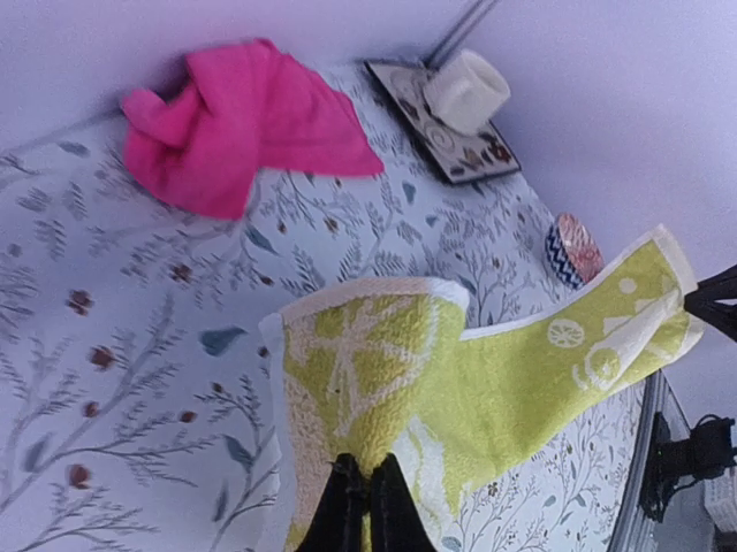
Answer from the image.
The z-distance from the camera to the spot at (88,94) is 23.1 cm.
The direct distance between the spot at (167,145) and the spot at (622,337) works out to 34.3 cm.
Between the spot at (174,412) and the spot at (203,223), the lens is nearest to the spot at (174,412).
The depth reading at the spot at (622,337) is 23.4 cm.
